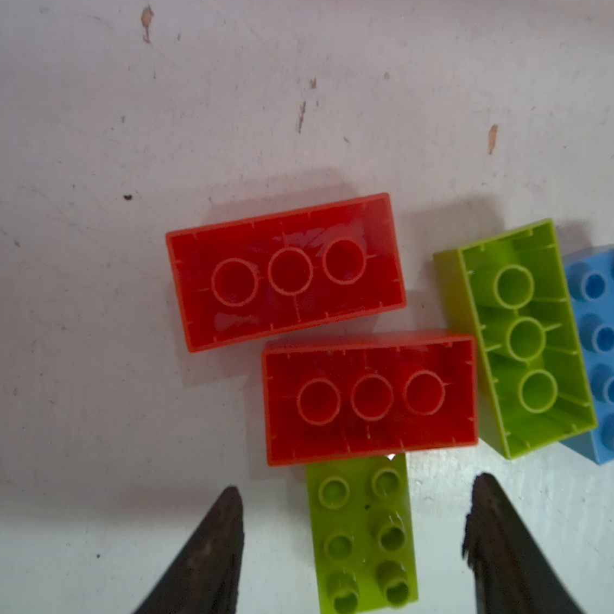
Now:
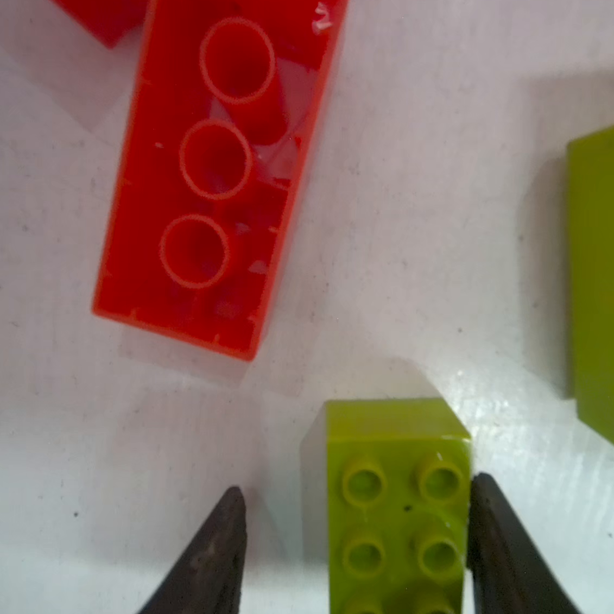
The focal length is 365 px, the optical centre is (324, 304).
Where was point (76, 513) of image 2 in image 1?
[98, 555]
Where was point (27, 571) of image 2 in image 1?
out of view
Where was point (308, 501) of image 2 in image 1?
[288, 520]
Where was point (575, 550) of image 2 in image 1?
hidden
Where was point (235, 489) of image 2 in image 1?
on the gripper
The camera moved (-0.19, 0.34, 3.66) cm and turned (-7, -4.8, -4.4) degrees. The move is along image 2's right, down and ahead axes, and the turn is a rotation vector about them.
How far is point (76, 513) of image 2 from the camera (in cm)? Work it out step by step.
In image 1: (98, 555)
Lens distortion: small, but non-square pixels can throw off triangulation
Estimated depth ≈ 10.1 cm
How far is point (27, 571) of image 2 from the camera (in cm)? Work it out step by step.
In image 1: out of view, so can't triangulate
Estimated depth ≈ 10.4 cm
